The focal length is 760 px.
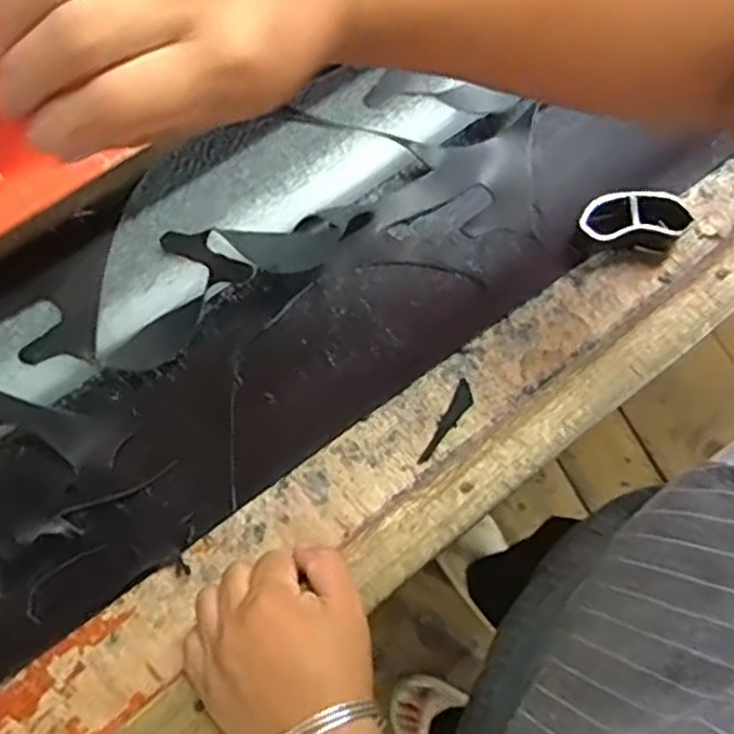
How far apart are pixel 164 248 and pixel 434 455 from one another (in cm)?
22.9

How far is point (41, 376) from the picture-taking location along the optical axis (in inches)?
19.40

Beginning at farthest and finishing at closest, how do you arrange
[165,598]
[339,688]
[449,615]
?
[449,615] → [165,598] → [339,688]

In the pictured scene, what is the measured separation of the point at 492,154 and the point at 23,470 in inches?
16.10

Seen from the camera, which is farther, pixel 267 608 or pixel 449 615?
pixel 449 615

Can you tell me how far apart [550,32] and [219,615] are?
333mm

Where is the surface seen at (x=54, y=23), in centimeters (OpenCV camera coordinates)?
(-9.4, -10.3, 22.7)

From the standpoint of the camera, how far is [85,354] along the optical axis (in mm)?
498

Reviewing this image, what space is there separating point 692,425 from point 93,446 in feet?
4.09

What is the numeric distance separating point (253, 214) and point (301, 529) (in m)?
0.22

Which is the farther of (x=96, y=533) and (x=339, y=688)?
(x=96, y=533)

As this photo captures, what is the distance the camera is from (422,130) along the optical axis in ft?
1.82

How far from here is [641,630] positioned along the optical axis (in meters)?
0.27

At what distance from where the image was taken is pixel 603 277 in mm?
543

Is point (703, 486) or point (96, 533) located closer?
point (703, 486)

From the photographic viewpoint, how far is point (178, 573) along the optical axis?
0.48 m

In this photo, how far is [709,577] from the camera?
25.8 centimetres

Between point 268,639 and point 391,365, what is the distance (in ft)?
0.69

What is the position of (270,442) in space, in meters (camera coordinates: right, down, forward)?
(-0.065, 0.051, 0.513)

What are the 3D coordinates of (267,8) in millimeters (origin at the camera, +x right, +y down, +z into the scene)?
(-34, -121, 255)

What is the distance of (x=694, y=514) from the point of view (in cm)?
28.0

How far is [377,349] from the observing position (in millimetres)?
537

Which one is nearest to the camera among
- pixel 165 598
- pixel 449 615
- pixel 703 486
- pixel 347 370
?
pixel 703 486
